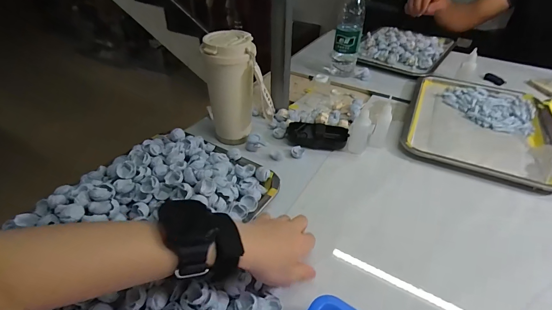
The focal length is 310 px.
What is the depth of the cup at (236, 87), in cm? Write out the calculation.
Edges: (212, 31), (243, 143)
Actual size: about 20.2 cm
Size in pixels = sqrt((243 - 212)^2 + (143 - 31)^2) = 116 px
Distance from the camera = focal length * actual size / size in pixels = 310 * 20.2 / 116 = 54.0 cm
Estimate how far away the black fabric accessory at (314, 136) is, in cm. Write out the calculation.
Edges: (286, 131), (348, 137)
Actual size: about 11.7 cm
Size in pixels = sqrt((348 - 286)^2 + (137 - 131)^2) = 62 px
Distance from the camera = focal length * actual size / size in pixels = 310 * 11.7 / 62 = 58.5 cm
